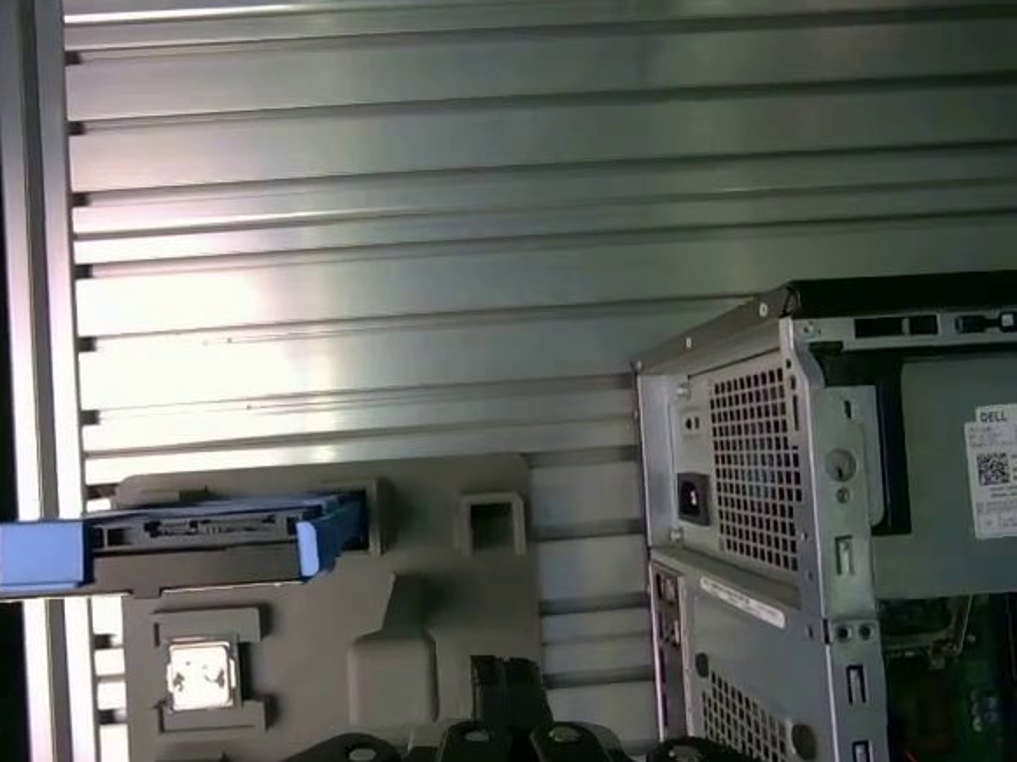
the square silver chip seen at (x=202, y=680) physical width:
0.034 metres
farther from viewpoint the square silver chip seen at (x=202, y=680) vs the white sticker seen at (x=711, y=587):
the square silver chip
